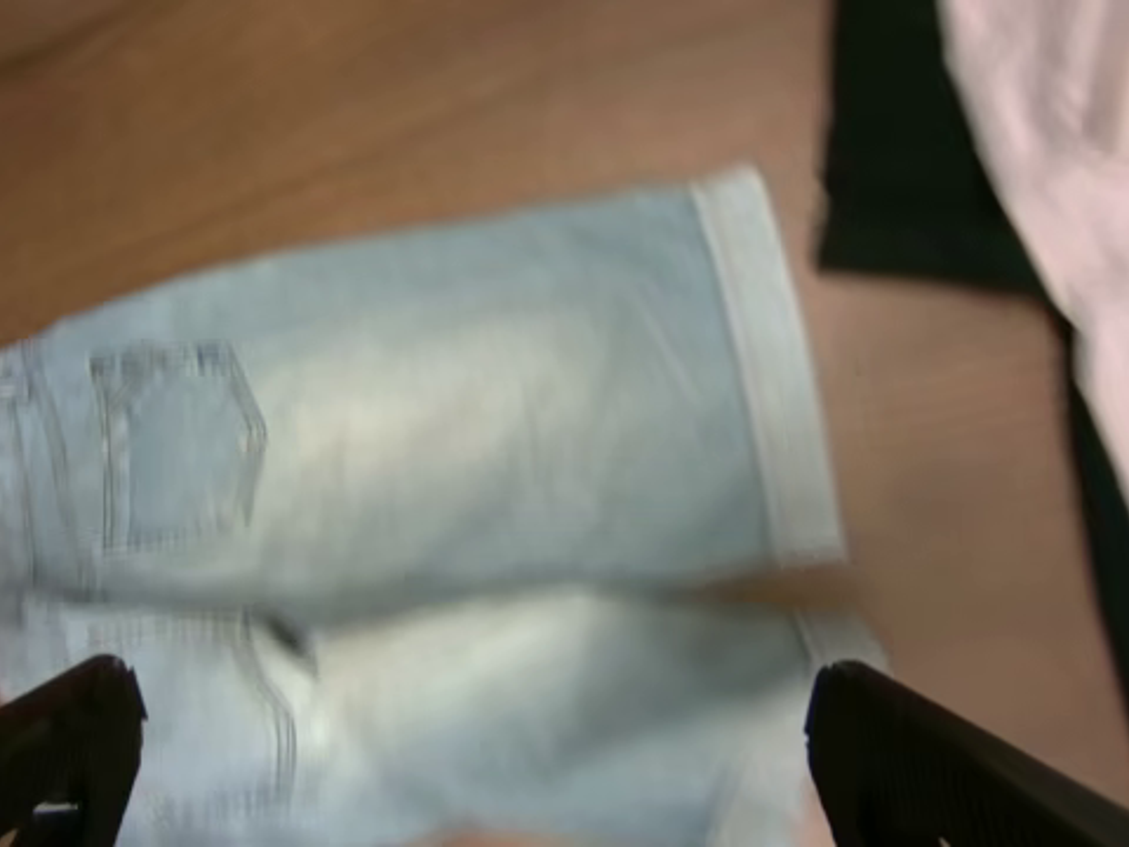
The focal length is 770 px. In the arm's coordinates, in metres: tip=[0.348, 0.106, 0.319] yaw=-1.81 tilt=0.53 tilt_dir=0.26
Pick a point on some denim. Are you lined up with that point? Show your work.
Denim: at (372, 469)
Going straight down, the gripper lands at: (640, 505)
Gap right in the image ≈ -0.159 m
Gap up in the image ≈ 0.017 m
Image right, in the arm's axes = (cos(yaw), sin(yaw)) = (cos(-1.81), sin(-1.81)) = (-0.237, -0.972)
Image up, in the arm's axes = (-sin(yaw), cos(yaw)) = (0.972, -0.237)
Move = gap right × image right + gap up × image up = -0.159 × (-0.237, -0.972) + 0.017 × (0.972, -0.237) = (0.054, 0.151) m
New position = tip + move = (0.348, 0.106) + (0.054, 0.151) = (0.402, 0.257) m
Length of the move = √(0.054² + 0.151²) = 0.160 m
Lined up (within 0.02 m)? 0.160 ≥ 0.02, so no
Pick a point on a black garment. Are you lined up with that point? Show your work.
Black garment: at (916, 222)
Going straight down, the gripper lands at: (640, 505)
Gap right in the image ≈ 0.134 m
Gap up in the image ≈ 0.144 m
Image right, in the arm's axes = (cos(yaw), sin(yaw)) = (cos(-1.81), sin(-1.81)) = (-0.237, -0.972)
Image up, in the arm's axes = (-sin(yaw), cos(yaw)) = (0.972, -0.237)
Move = gap right × image right + gap up × image up = 0.134 × (-0.237, -0.972) + 0.144 × (0.972, -0.237) = (0.108, -0.164) m
New position = tip + move = (0.348, 0.106) + (0.108, -0.164) = (0.456, -0.058) m
Length of the move = √(0.108² + (-0.164)²) = 0.196 m
Lined up (within 0.02 m)? 0.196 ≥ 0.02, so no
